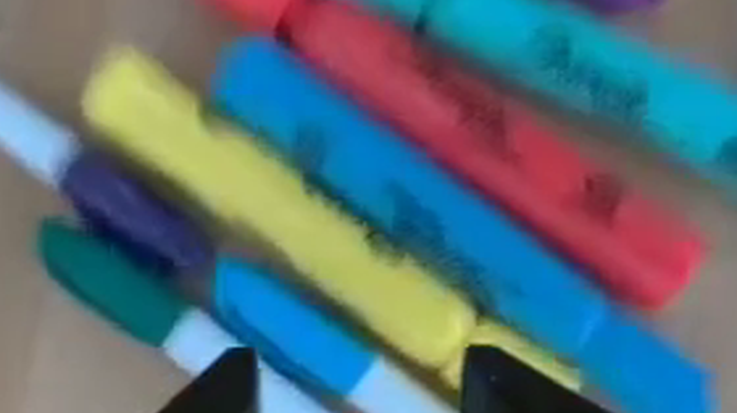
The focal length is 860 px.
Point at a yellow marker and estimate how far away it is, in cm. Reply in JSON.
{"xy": [146, 111], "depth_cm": 18.2}
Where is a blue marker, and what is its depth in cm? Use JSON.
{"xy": [356, 159], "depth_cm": 17.4}
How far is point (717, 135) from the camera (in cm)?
16.7
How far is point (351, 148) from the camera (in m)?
0.174
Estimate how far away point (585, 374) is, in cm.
17.0
